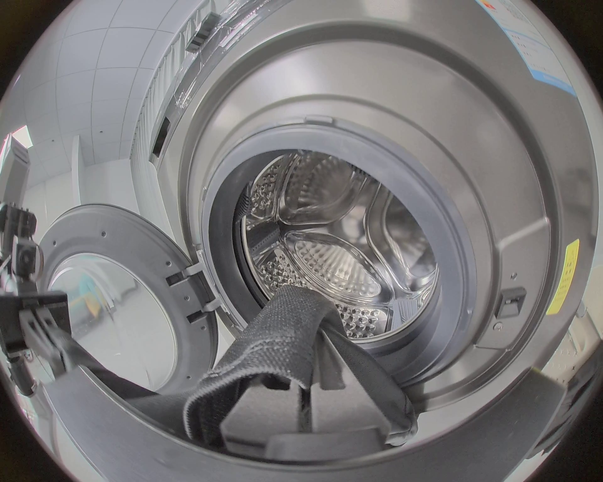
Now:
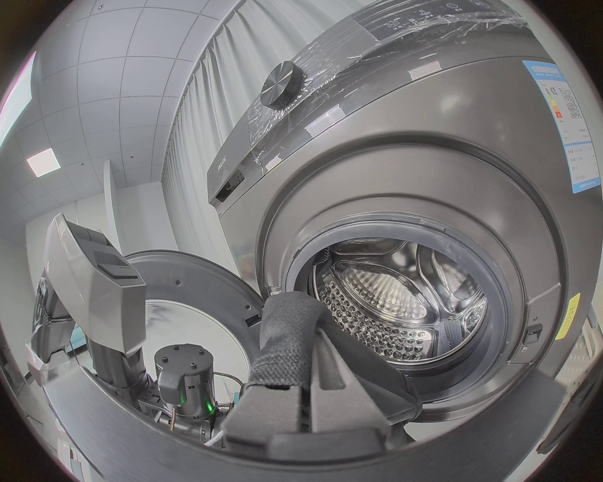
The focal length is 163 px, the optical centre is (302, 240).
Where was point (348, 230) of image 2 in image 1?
[240, 152]
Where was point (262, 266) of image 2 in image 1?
[187, 220]
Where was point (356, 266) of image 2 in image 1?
[307, 237]
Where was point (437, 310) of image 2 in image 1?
[392, 287]
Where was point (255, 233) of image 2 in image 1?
[177, 182]
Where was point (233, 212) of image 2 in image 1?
[164, 163]
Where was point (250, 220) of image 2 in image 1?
[174, 167]
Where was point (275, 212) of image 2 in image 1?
[191, 153]
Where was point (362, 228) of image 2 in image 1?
[252, 146]
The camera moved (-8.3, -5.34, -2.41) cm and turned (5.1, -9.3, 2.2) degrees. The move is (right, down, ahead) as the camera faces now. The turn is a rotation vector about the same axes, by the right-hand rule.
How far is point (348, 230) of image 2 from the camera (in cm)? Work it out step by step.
Match in image 1: (240, 152)
Lens distortion: too large to triangulate
Estimated depth ≈ 16.6 cm
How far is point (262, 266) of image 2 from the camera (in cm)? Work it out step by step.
Match in image 1: (187, 220)
Lens distortion: too large to triangulate
Estimated depth ≈ 30.4 cm
